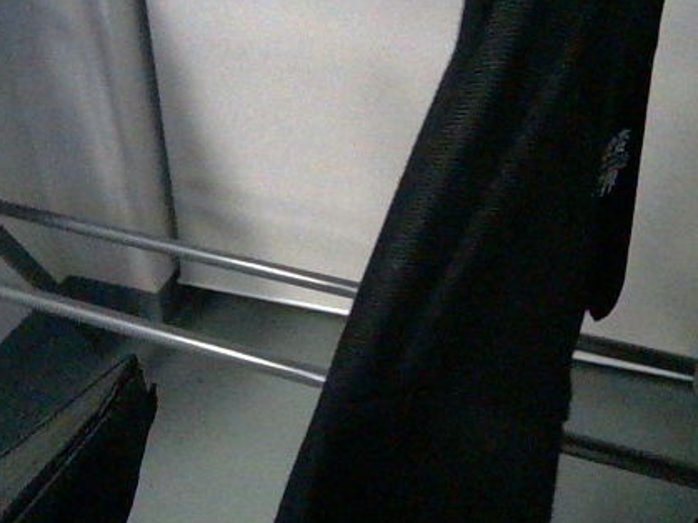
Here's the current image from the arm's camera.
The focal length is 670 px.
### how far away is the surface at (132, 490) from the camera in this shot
9.4 centimetres

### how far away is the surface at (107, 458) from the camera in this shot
8.6 centimetres

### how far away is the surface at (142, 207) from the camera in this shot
137.7 centimetres

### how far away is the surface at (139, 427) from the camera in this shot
9.8 centimetres

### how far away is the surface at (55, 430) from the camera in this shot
8.2 centimetres

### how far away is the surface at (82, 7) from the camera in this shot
111.5 centimetres

